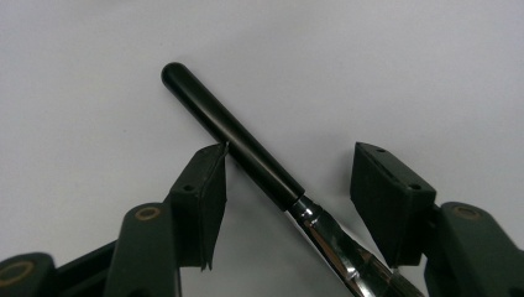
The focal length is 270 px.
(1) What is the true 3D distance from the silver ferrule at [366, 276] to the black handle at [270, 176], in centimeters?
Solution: 4.9 cm or so.
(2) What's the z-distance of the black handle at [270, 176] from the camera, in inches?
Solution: The camera is 3.9 in from the black handle at [270, 176].
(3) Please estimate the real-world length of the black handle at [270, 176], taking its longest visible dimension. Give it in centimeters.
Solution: Best guess, 7.3 cm.
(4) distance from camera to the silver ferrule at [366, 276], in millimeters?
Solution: I'd say 94 mm.
